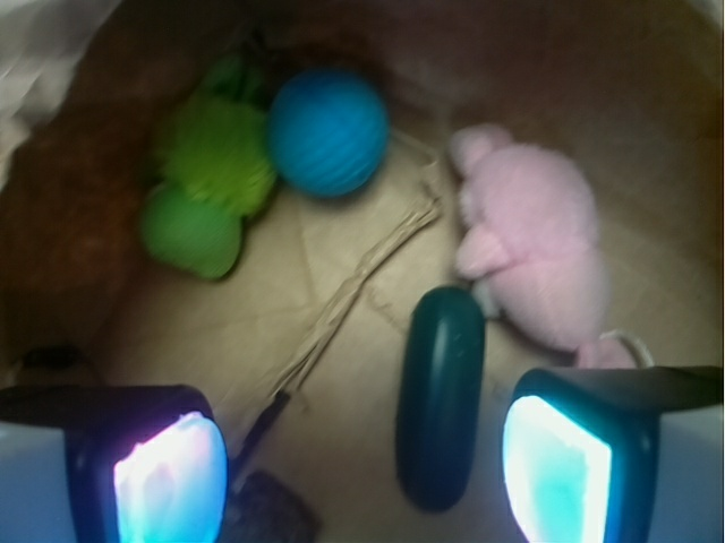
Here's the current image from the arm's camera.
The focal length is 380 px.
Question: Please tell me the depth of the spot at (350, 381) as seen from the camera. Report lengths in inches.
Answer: 5.3 in

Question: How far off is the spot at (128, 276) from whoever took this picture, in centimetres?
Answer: 14.7 cm

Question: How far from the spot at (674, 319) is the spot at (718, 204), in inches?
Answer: 1.6 in

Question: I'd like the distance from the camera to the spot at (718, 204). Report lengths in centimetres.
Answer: 10.8 cm

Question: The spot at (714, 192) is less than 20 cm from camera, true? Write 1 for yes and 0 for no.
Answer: 1

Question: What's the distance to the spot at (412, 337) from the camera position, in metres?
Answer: 0.119 m

